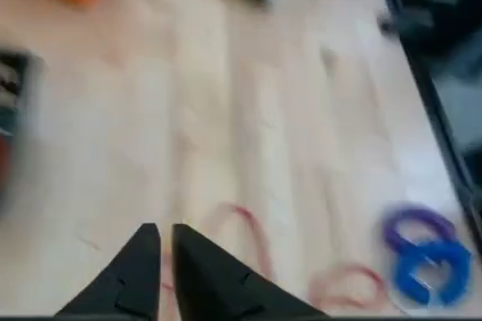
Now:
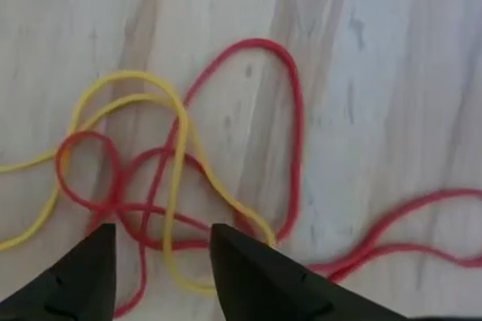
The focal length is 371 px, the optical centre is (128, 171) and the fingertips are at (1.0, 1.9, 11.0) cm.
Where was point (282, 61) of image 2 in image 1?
[246, 219]
